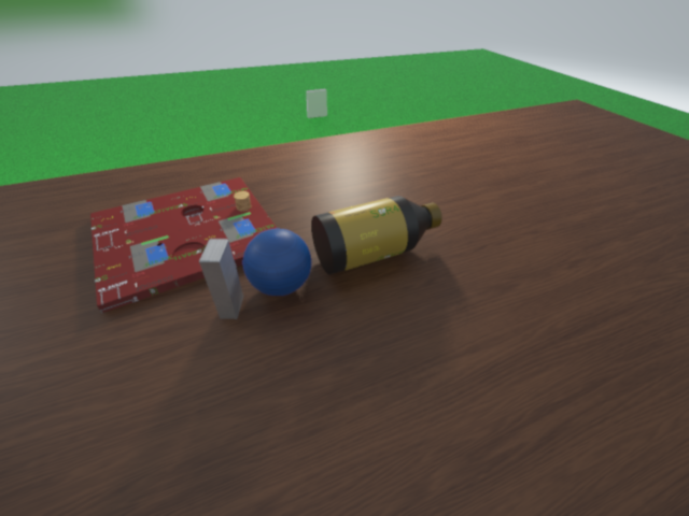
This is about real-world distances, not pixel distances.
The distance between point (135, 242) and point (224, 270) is 18 centimeters.
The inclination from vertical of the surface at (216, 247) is 89°.
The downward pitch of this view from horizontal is 42°.
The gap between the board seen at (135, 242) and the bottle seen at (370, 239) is 3 centimeters.
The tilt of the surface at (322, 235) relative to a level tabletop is 88°.
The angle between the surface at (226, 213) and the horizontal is 0°.
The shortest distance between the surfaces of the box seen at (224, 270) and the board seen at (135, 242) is 4 centimeters.
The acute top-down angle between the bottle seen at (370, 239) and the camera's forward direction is 65°.
